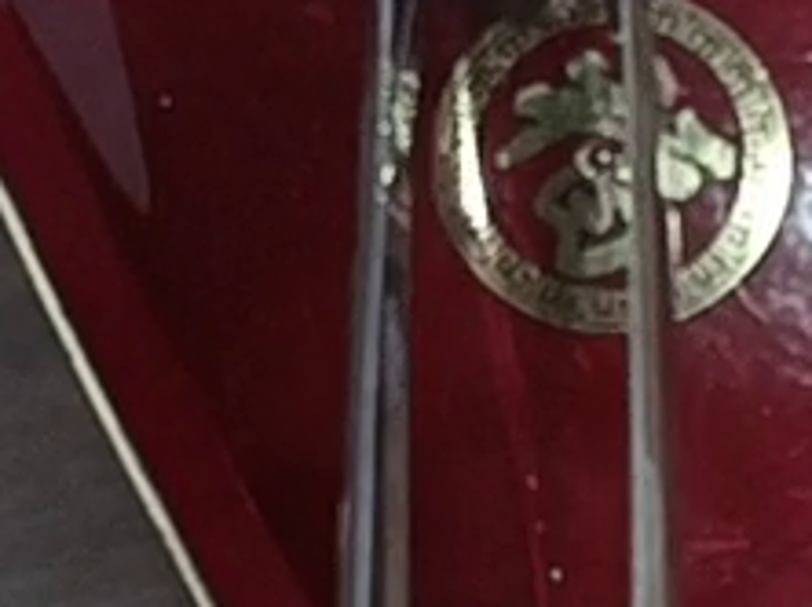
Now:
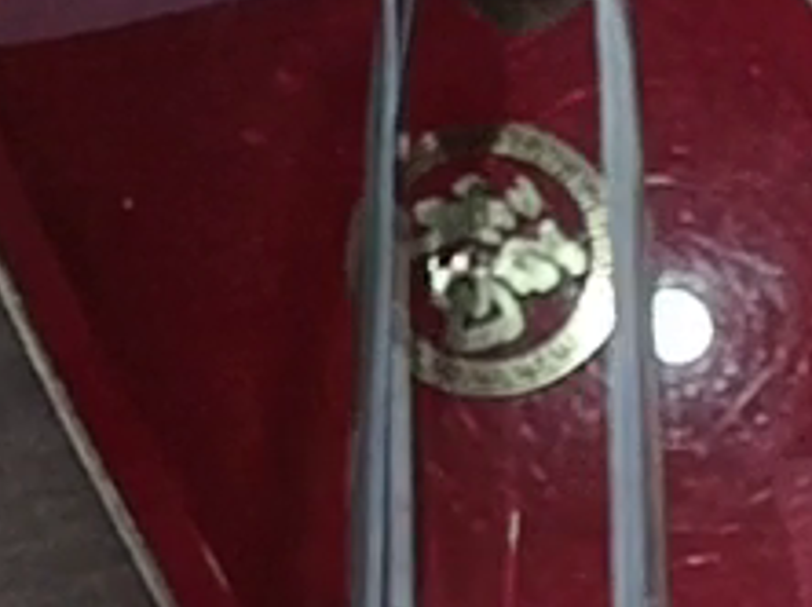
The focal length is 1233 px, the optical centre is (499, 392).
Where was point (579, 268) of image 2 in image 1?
[727, 170]
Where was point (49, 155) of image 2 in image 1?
[73, 47]
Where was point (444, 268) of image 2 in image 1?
[556, 171]
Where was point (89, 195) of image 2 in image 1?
[121, 93]
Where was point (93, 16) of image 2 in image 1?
out of view
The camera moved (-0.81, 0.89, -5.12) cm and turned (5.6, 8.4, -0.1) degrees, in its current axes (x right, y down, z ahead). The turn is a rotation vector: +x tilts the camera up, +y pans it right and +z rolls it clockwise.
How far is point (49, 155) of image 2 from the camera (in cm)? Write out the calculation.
In image 1: (73, 47)
Lens distortion: too large to triangulate
Depth by eye ≈ 24.2 cm
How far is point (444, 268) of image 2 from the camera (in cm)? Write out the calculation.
In image 1: (556, 171)
Lens distortion: small
Without the rotation = (556, 171) rotated by (-5.6, -8.4, 0.1) degrees = (375, 293)
Parallax in x = 375 - 444 = -69 px
Pixels from centre = 375 - 499 = -124 px
Depth = (focal length · move right - pixels from centre · move ahead) / parallax = (1233 · (-0.81) - (-124) · (-5.12)) / (-69) = (-998.73 - 634.88) / (-69) = -1633.61 / (-69) = 23.7 cm
